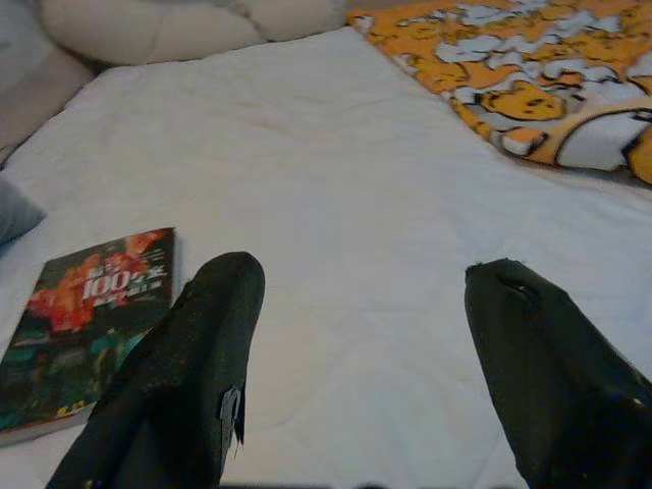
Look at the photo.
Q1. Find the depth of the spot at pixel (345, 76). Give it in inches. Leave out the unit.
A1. 33.1

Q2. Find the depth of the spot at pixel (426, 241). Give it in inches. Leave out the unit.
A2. 17.1

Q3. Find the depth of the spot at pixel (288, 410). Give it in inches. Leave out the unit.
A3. 12.2

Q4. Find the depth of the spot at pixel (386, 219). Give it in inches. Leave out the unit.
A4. 18.4

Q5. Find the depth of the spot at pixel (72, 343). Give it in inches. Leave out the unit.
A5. 13.9

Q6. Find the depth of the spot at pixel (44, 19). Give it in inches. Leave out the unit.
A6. 38.6

